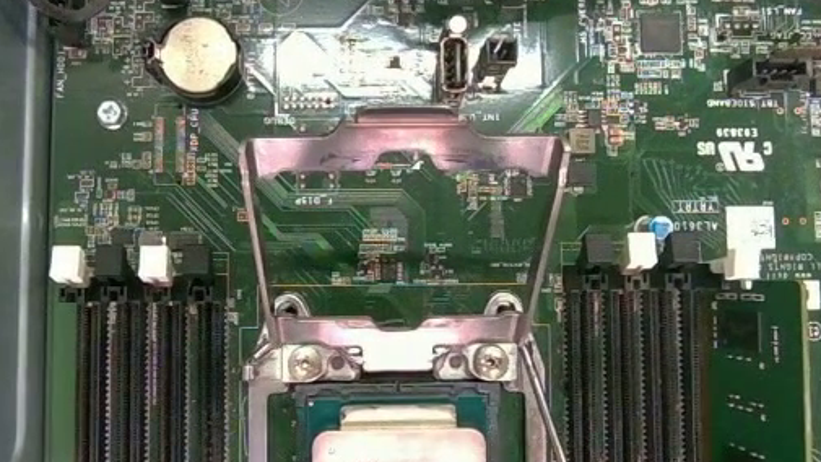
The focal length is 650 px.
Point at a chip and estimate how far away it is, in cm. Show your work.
Pixel: (660, 26)
Edges: (639, 33), (681, 33)
Size in pixels = 681 - 639 = 42 px
True size ~ 1.1 cm
Depth = focal length * true size / size in pixels = 650 * 1.1 / 42 = 17.0 cm
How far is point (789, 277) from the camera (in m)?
0.169
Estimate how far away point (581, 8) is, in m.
0.173
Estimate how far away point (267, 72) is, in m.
0.171
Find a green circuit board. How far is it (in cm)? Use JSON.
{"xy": [631, 70], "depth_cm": 17.2}
